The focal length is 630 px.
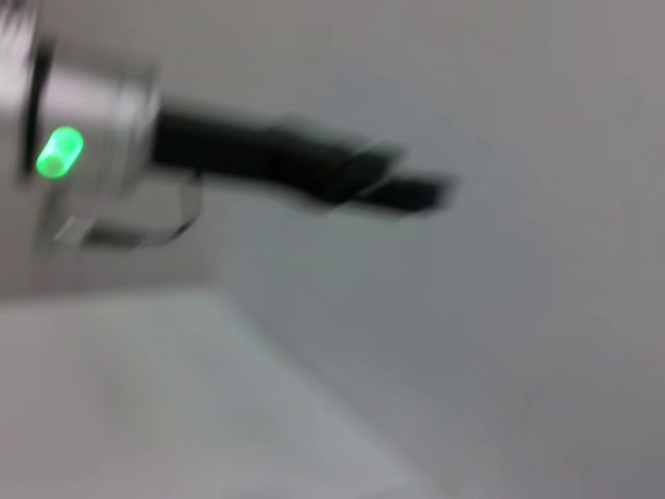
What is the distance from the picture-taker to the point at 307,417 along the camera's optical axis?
22.16 inches

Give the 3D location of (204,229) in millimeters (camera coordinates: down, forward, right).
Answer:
(-29, 812, -174)

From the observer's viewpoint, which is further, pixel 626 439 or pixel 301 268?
pixel 301 268

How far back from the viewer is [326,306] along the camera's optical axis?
62.5cm

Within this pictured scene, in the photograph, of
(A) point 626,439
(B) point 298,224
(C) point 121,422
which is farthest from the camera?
(B) point 298,224

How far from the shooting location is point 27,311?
2.148ft

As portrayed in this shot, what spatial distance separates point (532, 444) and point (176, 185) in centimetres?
58.0

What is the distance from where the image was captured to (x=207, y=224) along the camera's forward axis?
0.81m

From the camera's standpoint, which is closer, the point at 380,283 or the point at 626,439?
the point at 626,439

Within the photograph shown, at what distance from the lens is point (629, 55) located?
379 mm

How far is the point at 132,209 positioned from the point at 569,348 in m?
0.73

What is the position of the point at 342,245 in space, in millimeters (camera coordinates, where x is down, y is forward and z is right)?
(-5, 600, 3)

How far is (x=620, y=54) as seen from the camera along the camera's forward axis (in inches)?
15.06

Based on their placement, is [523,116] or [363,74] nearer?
[523,116]

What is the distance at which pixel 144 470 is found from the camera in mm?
469

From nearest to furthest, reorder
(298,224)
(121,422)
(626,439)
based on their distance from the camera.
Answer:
(626,439), (121,422), (298,224)

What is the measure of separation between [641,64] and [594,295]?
14.3 cm

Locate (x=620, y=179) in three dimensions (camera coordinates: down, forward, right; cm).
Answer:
(-4.4, 38.9, 17.2)

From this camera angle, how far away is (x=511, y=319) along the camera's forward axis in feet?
1.50

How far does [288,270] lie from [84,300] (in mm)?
228

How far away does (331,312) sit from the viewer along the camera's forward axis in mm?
620

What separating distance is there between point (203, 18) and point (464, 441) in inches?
22.64

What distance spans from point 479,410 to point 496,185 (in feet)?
0.56
